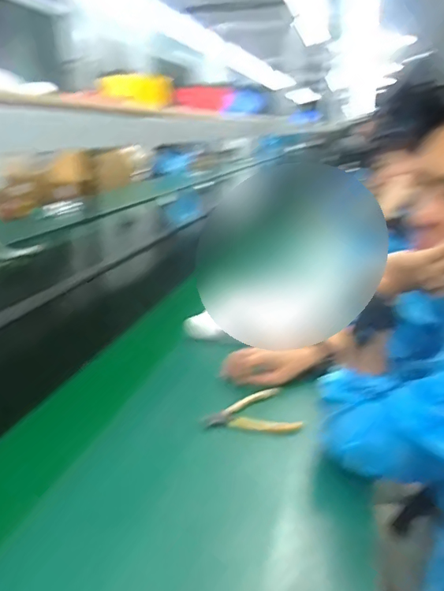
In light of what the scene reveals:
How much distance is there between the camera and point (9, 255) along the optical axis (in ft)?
5.657

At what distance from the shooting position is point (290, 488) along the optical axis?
62.0 cm

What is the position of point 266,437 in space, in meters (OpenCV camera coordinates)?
(0.067, 0.214, 0.707)

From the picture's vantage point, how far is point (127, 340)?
99.6 centimetres

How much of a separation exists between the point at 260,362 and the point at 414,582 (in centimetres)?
41.9

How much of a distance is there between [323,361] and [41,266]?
198.2 cm

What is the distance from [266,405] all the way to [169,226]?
2.146 m

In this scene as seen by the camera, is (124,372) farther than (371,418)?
Yes

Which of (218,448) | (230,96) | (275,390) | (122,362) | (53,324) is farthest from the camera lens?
(230,96)

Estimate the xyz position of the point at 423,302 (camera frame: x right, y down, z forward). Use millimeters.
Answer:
(357, 14, 848)

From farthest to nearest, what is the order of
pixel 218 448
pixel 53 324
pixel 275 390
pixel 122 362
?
1. pixel 53 324
2. pixel 122 362
3. pixel 275 390
4. pixel 218 448

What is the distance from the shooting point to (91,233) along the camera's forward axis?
2.483m

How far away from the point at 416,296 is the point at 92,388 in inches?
23.17

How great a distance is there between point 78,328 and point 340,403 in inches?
34.78

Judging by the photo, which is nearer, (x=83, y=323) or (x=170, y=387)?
(x=170, y=387)

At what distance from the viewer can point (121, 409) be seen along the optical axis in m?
0.779

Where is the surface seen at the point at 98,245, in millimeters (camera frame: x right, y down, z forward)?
(-652, -260, 2523)

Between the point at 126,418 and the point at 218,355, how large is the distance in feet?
0.796

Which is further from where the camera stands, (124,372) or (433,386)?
(124,372)

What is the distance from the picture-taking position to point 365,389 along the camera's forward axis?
2.015 ft

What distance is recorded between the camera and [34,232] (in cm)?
242.9

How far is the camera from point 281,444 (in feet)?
2.257

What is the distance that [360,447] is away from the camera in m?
0.594
